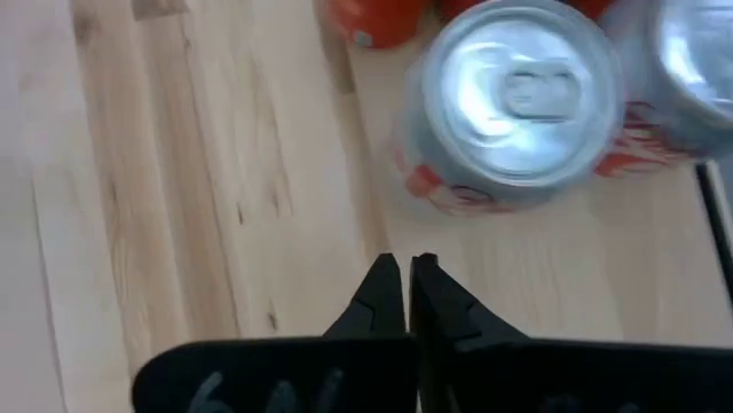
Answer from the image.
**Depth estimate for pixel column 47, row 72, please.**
It's about 9.2 inches away.

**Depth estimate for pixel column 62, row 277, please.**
It's about 8.5 inches away.

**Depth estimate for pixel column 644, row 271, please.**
It's about 8.6 inches away.

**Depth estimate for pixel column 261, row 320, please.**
It's about 8.7 inches away.

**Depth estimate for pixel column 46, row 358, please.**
It's about 8.2 inches away.

